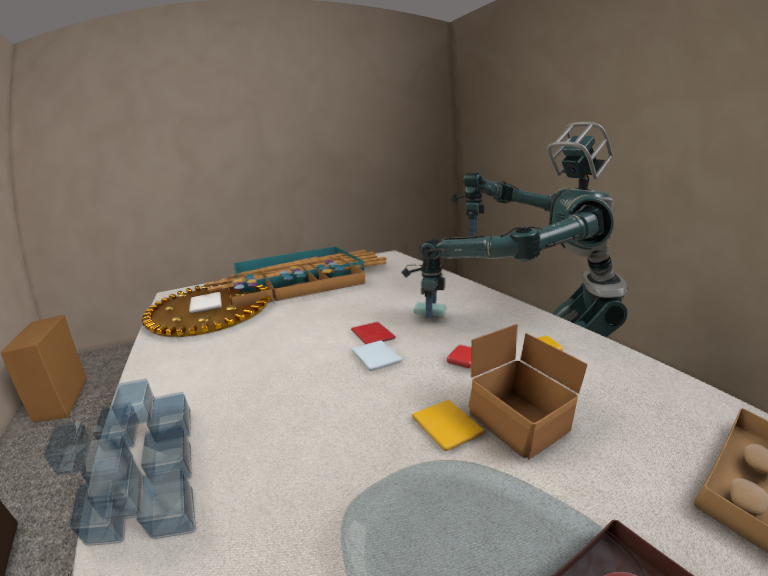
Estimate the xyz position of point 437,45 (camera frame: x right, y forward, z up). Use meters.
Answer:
(0.579, 3.185, 2.624)

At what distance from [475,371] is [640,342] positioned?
88.32 inches

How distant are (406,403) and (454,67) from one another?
12.385 ft

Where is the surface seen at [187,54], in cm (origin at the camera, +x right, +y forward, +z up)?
(-166.2, 221.6, 197.5)

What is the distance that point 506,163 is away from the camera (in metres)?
3.057

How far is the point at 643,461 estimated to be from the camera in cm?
49.5

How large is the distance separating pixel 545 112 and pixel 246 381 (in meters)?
2.920

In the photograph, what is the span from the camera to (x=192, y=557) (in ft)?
1.226

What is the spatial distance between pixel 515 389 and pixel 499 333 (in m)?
0.167

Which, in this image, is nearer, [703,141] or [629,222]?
[703,141]

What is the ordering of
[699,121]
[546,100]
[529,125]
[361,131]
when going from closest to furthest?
[699,121], [546,100], [529,125], [361,131]

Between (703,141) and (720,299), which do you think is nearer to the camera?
(703,141)

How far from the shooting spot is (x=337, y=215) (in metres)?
3.272

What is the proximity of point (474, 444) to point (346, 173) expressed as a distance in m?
2.960

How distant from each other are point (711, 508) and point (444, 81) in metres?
3.992

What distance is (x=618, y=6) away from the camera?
5.101 feet

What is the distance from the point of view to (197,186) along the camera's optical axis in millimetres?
2621

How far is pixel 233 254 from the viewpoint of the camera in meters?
2.928

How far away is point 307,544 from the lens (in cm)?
42.6

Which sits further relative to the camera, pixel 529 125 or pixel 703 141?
pixel 529 125

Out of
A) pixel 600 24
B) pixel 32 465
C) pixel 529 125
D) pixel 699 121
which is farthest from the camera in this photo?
pixel 529 125

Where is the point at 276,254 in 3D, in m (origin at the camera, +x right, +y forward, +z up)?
(-0.977, 3.110, 0.304)

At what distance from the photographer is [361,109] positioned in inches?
120.74
